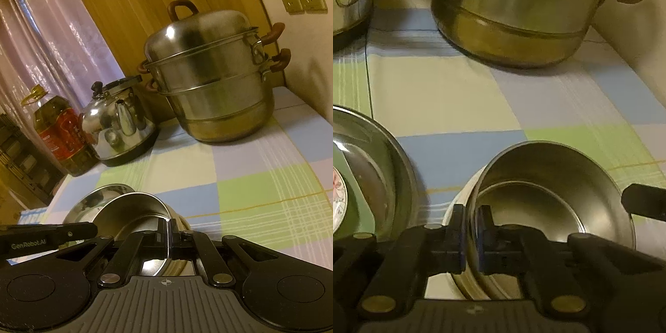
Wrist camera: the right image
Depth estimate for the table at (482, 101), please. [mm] ~391 mm.
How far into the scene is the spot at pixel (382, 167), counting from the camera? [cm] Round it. ~28 cm.
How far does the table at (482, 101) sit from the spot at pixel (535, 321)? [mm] ~350 mm.
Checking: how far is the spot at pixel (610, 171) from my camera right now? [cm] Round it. ~37 cm.
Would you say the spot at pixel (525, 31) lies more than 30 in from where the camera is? Nope.
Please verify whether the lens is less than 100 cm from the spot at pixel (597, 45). Yep.
